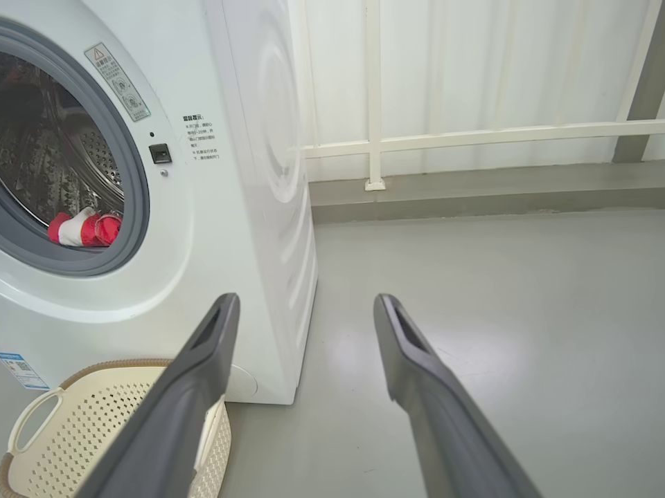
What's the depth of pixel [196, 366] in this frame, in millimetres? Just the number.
70
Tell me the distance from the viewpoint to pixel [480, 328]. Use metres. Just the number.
0.736
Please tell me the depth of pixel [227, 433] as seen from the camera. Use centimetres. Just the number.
50.9
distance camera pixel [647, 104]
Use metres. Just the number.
1.133
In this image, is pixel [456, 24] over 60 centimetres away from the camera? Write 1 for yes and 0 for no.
1
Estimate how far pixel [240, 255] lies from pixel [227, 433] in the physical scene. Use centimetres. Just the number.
29.6
